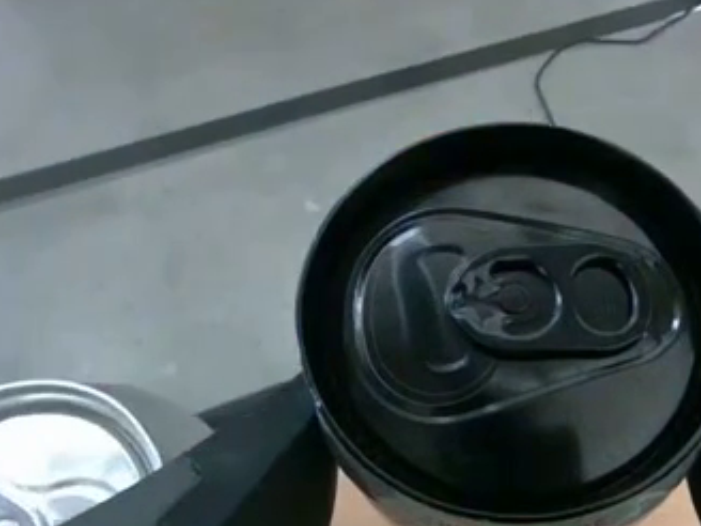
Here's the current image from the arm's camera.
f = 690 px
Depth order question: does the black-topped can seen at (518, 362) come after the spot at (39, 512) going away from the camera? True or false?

false

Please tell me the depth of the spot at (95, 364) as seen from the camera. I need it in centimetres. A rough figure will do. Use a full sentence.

The distance between the lens and the spot at (95, 364) is 138 centimetres.

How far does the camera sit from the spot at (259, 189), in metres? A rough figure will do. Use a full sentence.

The estimated depth of the spot at (259, 189) from the camera is 1.55 metres.

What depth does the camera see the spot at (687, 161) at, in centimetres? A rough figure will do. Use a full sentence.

Relative to the camera, the spot at (687, 161) sits at a depth of 138 centimetres.

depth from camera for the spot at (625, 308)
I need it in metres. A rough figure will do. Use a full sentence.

The z-distance from the camera to the spot at (625, 308) is 0.09 metres.

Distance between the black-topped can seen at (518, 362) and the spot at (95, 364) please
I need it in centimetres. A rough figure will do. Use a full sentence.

The distance separating the black-topped can seen at (518, 362) and the spot at (95, 364) is roughly 140 centimetres.

